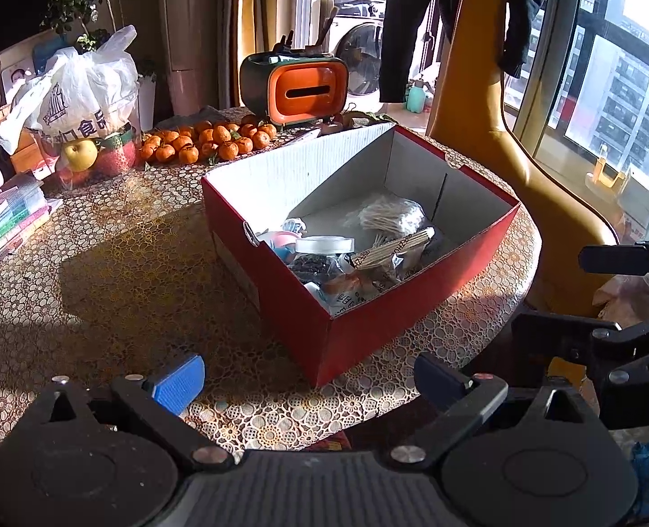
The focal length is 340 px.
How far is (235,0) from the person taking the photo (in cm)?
111.9

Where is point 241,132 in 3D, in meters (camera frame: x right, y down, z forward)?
(-0.156, -0.249, 0.593)

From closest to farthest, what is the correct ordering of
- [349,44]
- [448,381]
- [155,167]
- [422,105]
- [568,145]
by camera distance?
[448,381] → [155,167] → [349,44] → [568,145] → [422,105]

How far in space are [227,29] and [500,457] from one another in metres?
1.68

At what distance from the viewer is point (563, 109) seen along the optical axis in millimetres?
1779

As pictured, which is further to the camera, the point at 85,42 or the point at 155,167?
the point at 85,42

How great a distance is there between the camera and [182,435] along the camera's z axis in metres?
0.06

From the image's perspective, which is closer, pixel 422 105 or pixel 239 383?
pixel 239 383

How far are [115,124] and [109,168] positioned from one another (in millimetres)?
88

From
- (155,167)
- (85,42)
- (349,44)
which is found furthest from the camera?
(349,44)

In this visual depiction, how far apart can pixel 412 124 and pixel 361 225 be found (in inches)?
82.59

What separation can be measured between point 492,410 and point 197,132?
67.5cm

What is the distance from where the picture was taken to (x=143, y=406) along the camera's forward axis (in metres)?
0.07

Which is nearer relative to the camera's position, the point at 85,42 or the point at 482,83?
the point at 482,83

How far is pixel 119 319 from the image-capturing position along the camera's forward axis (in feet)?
1.03

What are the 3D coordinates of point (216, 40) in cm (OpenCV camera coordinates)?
(-51.3, -110.2, 133.0)

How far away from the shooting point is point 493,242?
341mm

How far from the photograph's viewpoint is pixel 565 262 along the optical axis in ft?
2.25

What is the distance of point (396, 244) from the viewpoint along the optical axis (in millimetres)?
336

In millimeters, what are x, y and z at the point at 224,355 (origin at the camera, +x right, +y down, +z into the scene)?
(-94, 87, 300)

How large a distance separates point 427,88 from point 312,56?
209.9cm

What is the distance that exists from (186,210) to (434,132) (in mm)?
686

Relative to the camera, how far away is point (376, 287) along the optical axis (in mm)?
329
